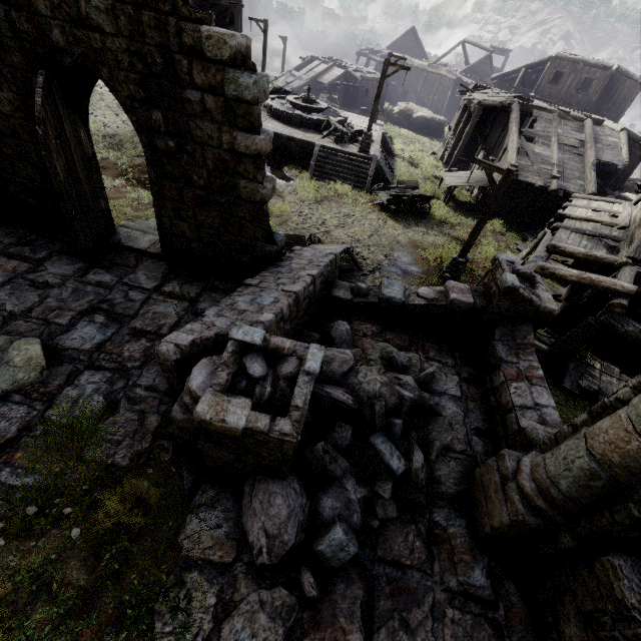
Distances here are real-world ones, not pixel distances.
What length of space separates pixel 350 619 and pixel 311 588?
27.4 inches

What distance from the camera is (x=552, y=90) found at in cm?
2811

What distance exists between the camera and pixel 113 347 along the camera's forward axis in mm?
6426

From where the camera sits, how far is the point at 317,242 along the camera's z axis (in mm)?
13898

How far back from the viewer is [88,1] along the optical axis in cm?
543

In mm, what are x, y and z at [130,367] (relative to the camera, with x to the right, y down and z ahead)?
(-3655, 897, 6172)

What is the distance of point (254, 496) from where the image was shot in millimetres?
4656

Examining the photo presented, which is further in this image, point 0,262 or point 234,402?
point 0,262

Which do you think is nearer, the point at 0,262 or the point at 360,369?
the point at 360,369

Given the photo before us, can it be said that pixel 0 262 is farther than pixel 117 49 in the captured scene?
Yes

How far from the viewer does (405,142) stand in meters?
31.5

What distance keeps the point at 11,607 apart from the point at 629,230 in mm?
19505

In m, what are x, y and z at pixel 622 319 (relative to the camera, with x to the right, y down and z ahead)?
(8.83, -0.01, 9.38)

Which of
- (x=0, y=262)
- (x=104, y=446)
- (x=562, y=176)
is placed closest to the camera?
(x=104, y=446)

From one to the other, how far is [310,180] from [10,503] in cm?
1922

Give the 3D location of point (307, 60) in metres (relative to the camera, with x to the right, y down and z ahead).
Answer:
(-1.55, -32.23, 39.75)

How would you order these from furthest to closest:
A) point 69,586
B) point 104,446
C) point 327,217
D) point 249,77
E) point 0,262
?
point 327,217 > point 0,262 > point 249,77 > point 104,446 > point 69,586

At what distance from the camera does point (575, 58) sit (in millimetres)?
26453

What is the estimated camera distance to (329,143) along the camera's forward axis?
20.8 m

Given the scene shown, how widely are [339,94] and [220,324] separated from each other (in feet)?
126

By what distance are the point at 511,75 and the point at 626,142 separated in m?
20.5

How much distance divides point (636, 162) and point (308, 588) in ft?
103

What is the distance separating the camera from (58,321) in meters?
6.62
